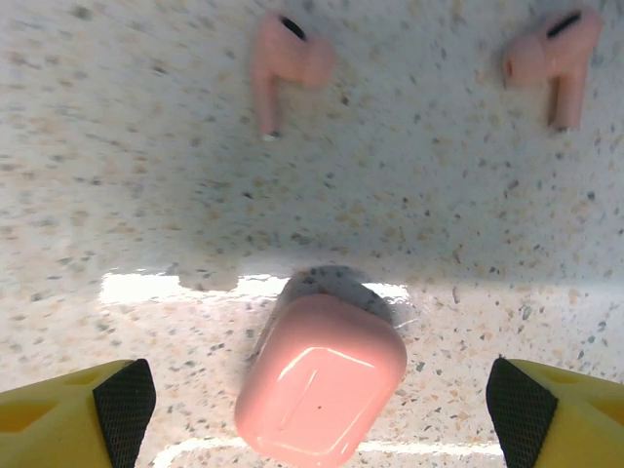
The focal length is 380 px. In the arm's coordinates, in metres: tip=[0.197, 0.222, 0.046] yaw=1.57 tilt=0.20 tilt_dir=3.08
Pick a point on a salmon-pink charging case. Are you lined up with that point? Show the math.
Salmon-pink charging case: at (328, 370)
Spot straight below the gripper: (317, 336)
Gap right in the image ≈ 0.003 m
Gap up in the image ≈ -0.011 m
Image right, in the arm's axes = (cos(yaw), sin(yaw)) = (cos(1.57), sin(1.57)) = (0.001, 1.000)
Image up, in the arm's axes = (-sin(yaw), cos(yaw)) = (-1.000, 0.001)
Move = gap right * image right + gap up * image up = 0.003 * (0.001, 1.000) + (-0.011) * (-1.000, 0.001) = (0.011, 0.003) m
Goal = tip + move = (0.197, 0.222) + (0.011, 0.003) = (0.208, 0.225) m
Distance to move = sqrt(0.011^2 + 0.003^2) = 0.011 m
Lined up (within 0.02 m)? 0.011 < 0.02, so yes
